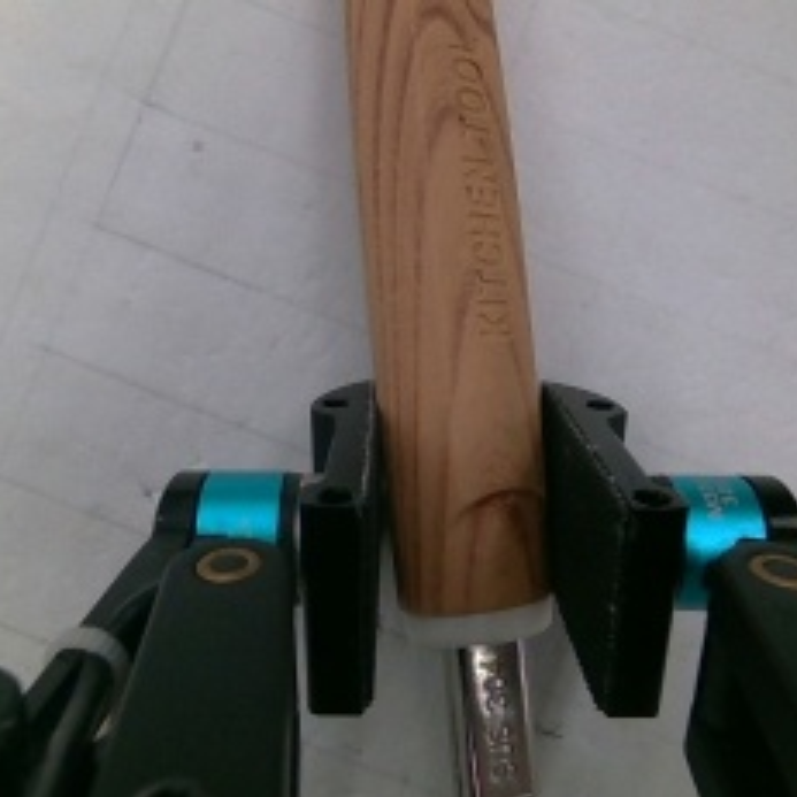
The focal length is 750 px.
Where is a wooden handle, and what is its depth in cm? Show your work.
Pixel: (433, 146)
Edges: (369, 311), (527, 297)
Size in pixels = sqrt((527 - 369)**2 + (311 - 297)**2) = 159 px
True size ~ 1.7 cm
Distance = focal length * true size / size in pixels = 750 * 1.7 / 159 = 8.0 cm
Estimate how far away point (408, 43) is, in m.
0.081
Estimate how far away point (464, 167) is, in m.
0.080
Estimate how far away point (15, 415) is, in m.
0.106
